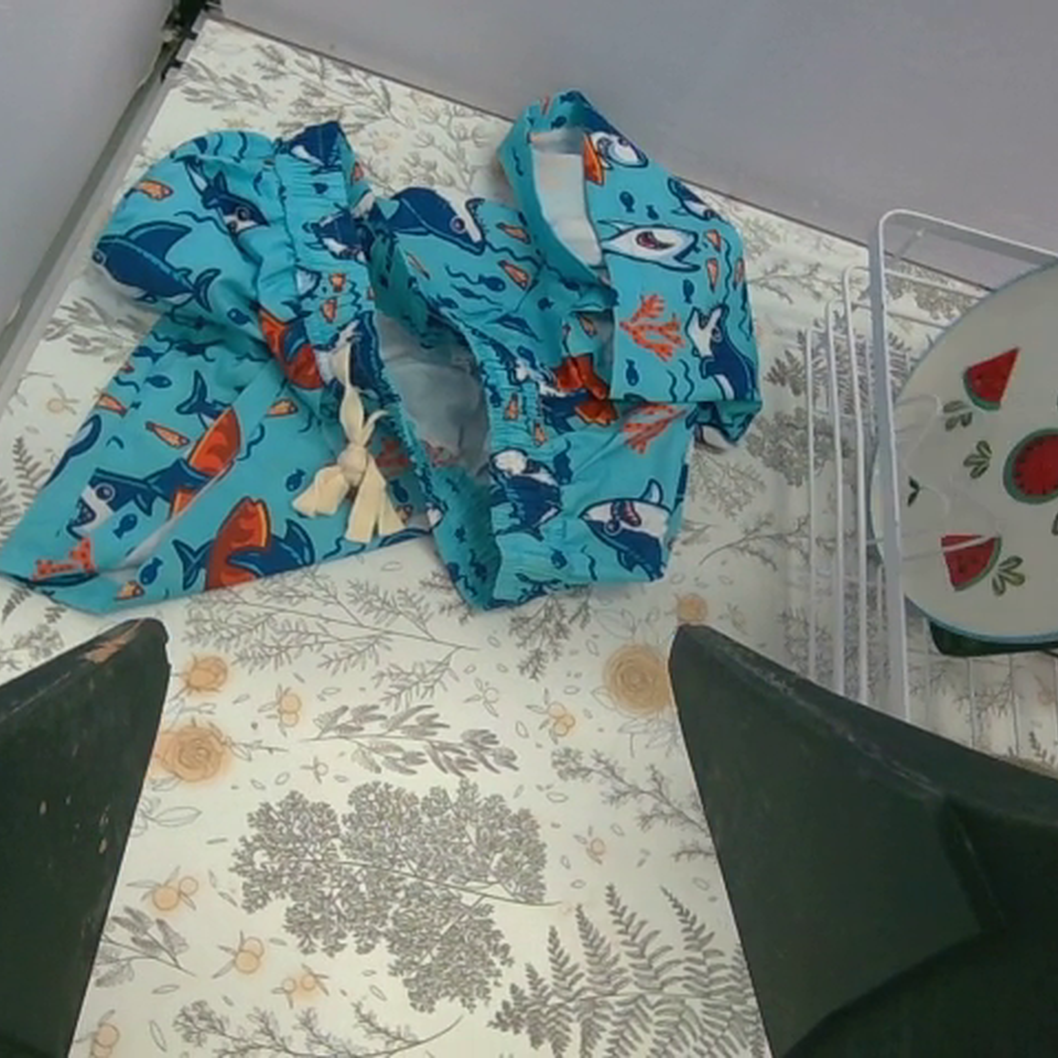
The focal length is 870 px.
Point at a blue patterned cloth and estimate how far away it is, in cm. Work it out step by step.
Location: (543, 347)
Opposite edges: (97, 399), (749, 324)
Size in the image = √((749 − 97)² + (399 − 324)²) = 656 px
Physical size ≈ 39.4 cm
Depth = focal length × physical size / size in the image = 870 × 39.4 / 656 = 52.3 cm
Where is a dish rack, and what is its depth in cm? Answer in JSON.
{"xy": [1043, 710], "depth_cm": 52.1}
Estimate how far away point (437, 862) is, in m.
0.429
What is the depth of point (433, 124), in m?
0.596
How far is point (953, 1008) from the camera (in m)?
0.072
